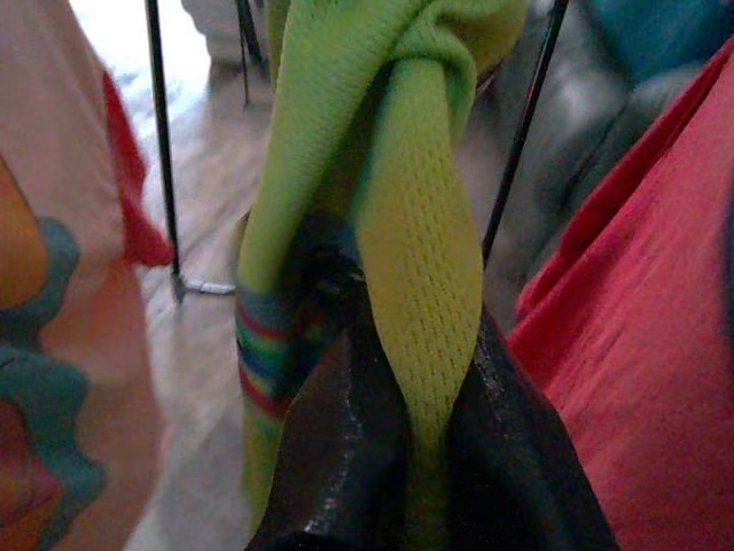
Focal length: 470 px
Operator: Which is closer to where the photo was taken from, the spot at pixel (598, 150) or the green shirt seen at (400, 218)? Use a full sentence.
Robot: Checking the spot at pixel (598, 150) against the green shirt seen at (400, 218), the one with less depth is the green shirt seen at (400, 218).
Operator: Give the depth of the spot at pixel (434, 218) relative to the camera. Use a full sentence.
Robot: By my estimate, the spot at pixel (434, 218) is 0.06 meters from the camera.
Operator: Estimate, in the real 3D scene, the distance from the green shirt seen at (400, 218) to the spot at pixel (393, 63). Use a full sentence.
Robot: In the real scene, the green shirt seen at (400, 218) and the spot at pixel (393, 63) are separated by 0.02 meters, point to point.
Operator: The spot at pixel (444, 496) and the spot at pixel (306, 57): distance? Use a full sentence.
Robot: A string stretched from the spot at pixel (444, 496) to the spot at pixel (306, 57) would measure 0.06 meters.
Operator: the depth at the spot at pixel (306, 57)? Use a full sentence.
Robot: The distance from the camera to the spot at pixel (306, 57) is 0.07 meters.
Operator: What is the depth value of the spot at pixel (444, 496)? Use a full sentence.
Robot: The range from the camera to the spot at pixel (444, 496) is 0.06 meters.
Operator: what depth is the spot at pixel (444, 186) at
Use a full sentence.
Robot: Measured from the camera, the spot at pixel (444, 186) is 0.06 meters away.
Operator: Please tell me the depth of the spot at pixel (393, 63) as seen from the camera. Use a full sentence.
Robot: The spot at pixel (393, 63) is at a depth of 0.07 meters.
